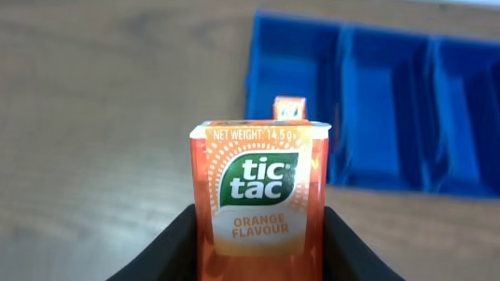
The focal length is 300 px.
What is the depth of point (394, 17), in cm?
43.5
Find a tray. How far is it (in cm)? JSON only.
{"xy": [421, 97], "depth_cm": 33.1}
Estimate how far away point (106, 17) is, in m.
0.39
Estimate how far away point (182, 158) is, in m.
0.34
